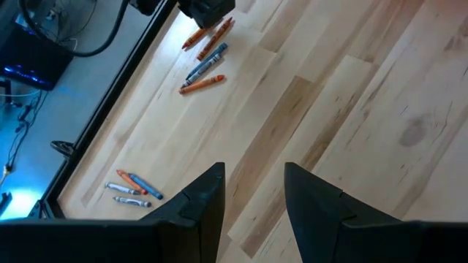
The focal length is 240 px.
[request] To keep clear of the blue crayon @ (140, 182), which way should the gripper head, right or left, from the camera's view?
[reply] Right
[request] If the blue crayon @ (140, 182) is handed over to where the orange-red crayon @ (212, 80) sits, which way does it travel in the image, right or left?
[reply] Right
